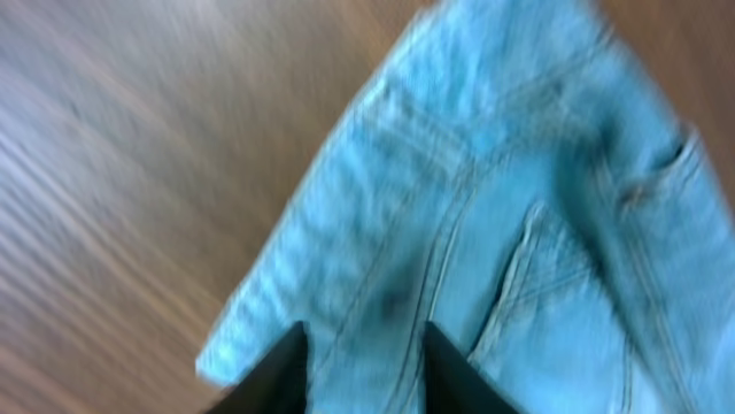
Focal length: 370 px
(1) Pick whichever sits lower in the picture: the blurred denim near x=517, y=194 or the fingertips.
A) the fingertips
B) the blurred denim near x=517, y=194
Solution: A)
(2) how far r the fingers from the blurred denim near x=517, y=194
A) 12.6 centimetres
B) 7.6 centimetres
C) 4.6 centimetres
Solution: A)
